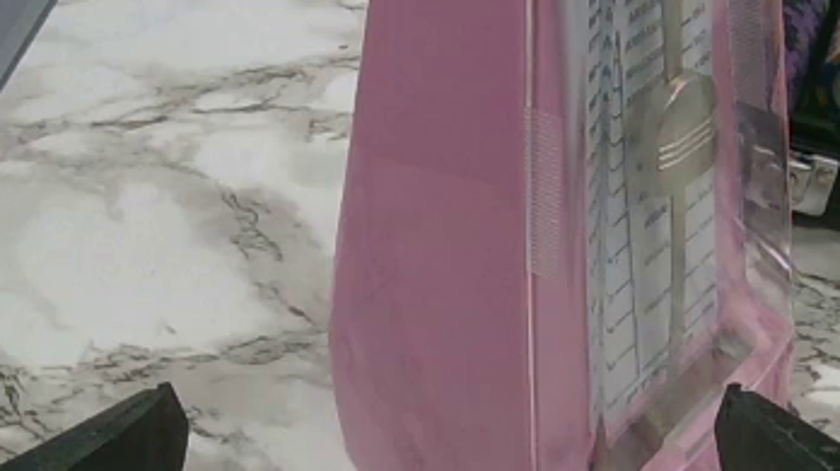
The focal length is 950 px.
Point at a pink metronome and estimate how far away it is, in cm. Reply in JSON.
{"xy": [563, 269], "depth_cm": 16.7}
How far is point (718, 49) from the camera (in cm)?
15.9
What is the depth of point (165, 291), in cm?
32.7
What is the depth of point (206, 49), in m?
0.409
